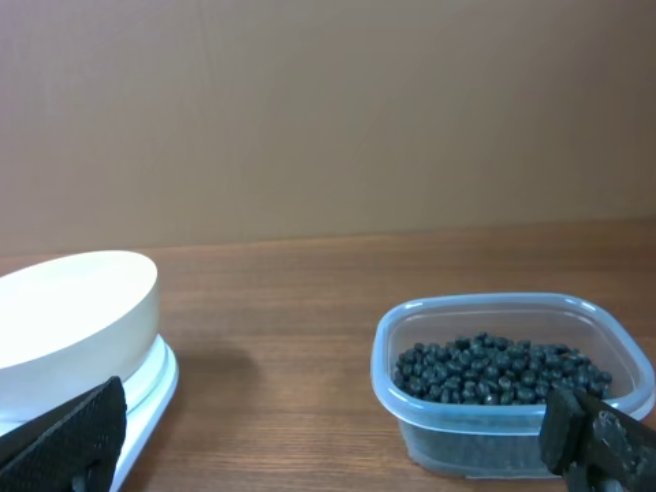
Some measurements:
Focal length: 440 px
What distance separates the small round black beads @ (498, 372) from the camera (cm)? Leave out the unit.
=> 27.7
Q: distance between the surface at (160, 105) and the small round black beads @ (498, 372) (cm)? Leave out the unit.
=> 53.3
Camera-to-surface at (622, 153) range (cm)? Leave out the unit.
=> 55.0
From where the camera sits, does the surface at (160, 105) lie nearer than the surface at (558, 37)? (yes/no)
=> No
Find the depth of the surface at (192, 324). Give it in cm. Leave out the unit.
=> 48.4
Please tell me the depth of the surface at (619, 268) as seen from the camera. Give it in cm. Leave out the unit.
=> 47.7
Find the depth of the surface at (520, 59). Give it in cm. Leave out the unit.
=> 51.8
